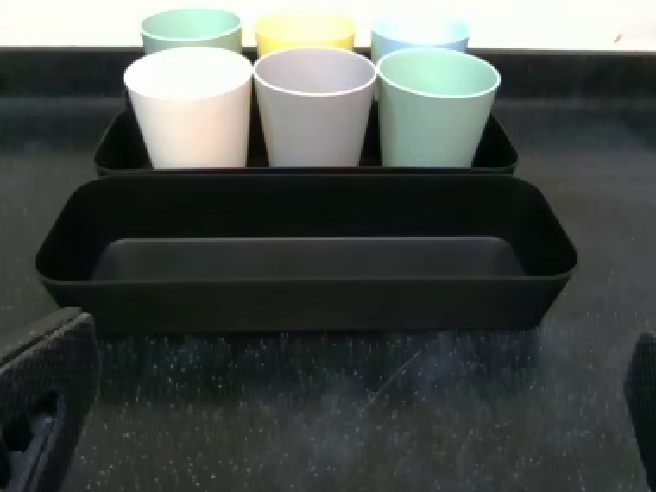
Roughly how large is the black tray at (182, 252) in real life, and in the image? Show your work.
Actual size ~ 26.7 cm
Opposite edges: (38, 253), (575, 253)
Size in pixels = 575 - 38 = 537 px
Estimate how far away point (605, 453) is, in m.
0.234
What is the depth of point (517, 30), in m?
0.488
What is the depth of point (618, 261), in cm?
34.0
